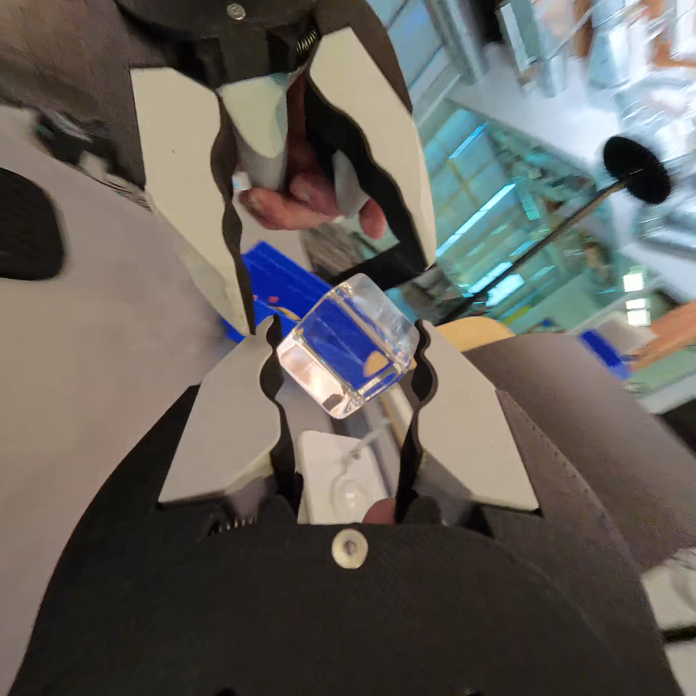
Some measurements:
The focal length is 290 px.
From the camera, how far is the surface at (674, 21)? 77.4 inches
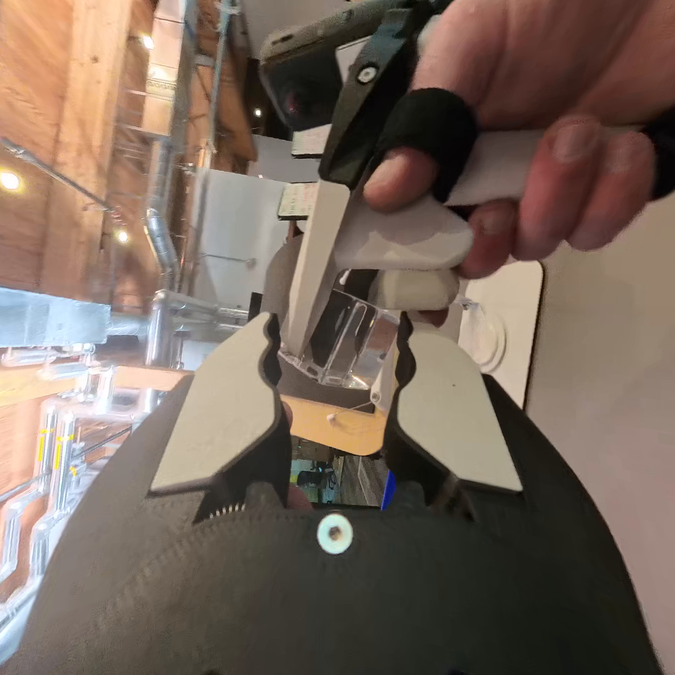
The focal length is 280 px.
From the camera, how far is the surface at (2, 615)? 75.8 inches
